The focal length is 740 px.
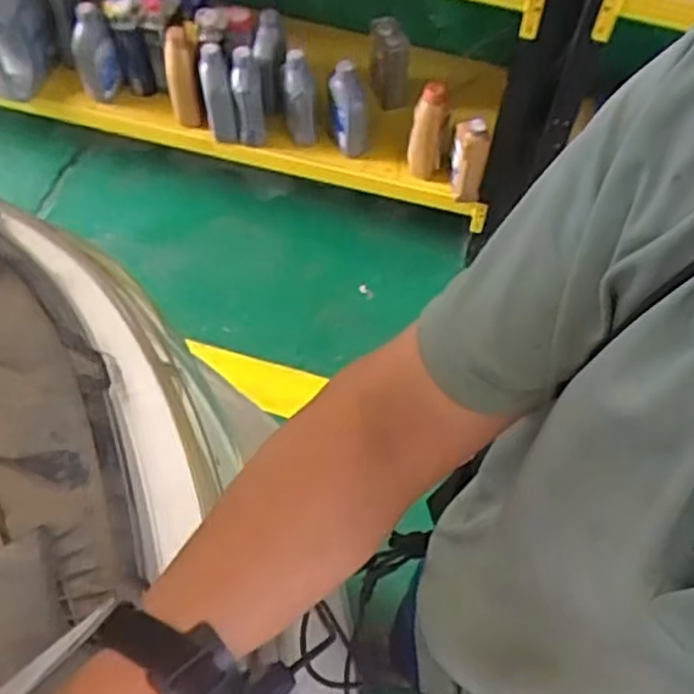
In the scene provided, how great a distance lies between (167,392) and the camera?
59.5 cm

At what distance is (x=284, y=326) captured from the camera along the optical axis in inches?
74.96

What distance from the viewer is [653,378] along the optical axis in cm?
25.6

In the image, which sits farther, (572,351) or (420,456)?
(420,456)

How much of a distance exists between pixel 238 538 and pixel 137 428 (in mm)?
214

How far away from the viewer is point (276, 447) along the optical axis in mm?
382

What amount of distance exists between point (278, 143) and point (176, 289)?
0.427 m

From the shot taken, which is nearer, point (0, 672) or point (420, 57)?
point (0, 672)

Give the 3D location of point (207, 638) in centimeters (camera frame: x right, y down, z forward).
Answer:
(-6.7, 14.3, 36.3)

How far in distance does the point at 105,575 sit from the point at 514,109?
1.261 metres

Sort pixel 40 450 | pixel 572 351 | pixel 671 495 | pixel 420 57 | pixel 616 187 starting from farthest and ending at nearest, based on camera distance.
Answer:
1. pixel 420 57
2. pixel 40 450
3. pixel 572 351
4. pixel 616 187
5. pixel 671 495

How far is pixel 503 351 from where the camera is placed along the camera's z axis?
13.20 inches

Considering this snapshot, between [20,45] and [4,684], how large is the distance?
5.455 ft

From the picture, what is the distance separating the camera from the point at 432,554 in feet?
1.811

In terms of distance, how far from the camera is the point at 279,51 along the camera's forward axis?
1.752m

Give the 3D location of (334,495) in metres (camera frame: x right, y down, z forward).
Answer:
(-0.006, 0.078, 0.386)

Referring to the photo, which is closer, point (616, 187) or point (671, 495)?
point (671, 495)

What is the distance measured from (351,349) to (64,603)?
1.358 meters

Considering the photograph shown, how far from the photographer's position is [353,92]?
1631mm

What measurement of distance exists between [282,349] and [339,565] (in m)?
1.509

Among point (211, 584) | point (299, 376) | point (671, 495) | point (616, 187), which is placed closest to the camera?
point (671, 495)

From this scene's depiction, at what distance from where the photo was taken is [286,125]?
1794mm

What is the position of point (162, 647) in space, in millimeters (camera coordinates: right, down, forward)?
(-87, 142, 354)
